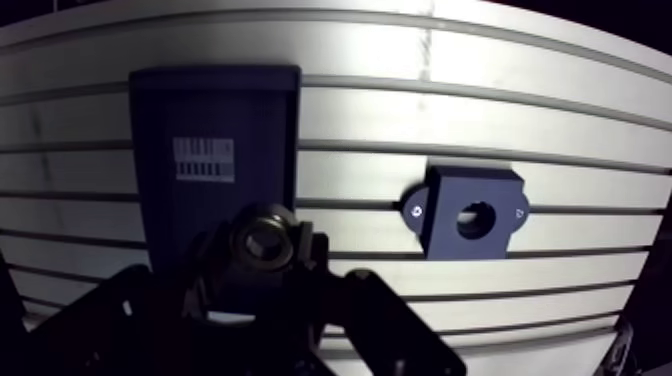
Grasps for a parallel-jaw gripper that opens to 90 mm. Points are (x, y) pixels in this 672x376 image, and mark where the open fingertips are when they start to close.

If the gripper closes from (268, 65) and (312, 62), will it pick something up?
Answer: No

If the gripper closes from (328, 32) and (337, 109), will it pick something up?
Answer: No

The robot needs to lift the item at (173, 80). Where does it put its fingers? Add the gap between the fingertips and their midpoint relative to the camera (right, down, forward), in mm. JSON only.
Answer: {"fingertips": [[185, 43], [220, 107]], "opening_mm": 56, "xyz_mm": [-94, -89, 258]}

